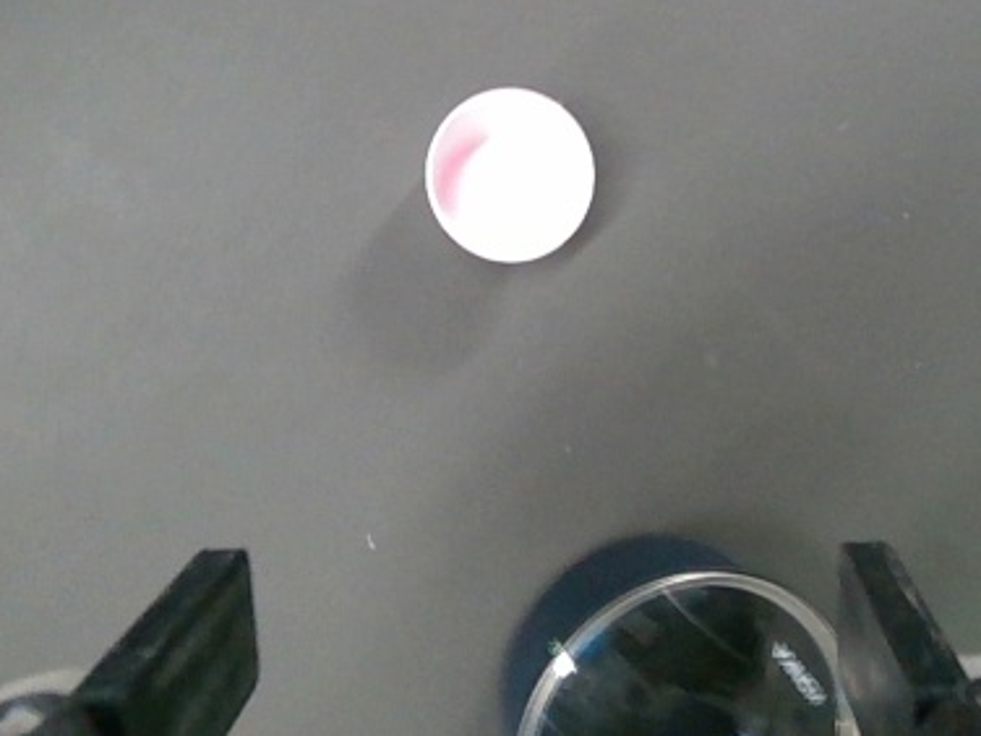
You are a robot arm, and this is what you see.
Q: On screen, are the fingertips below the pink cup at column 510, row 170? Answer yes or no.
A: yes
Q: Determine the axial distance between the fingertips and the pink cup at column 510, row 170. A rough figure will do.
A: 34 cm
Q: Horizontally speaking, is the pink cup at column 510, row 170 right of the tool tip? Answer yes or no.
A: no
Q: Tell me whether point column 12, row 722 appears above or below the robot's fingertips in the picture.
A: below
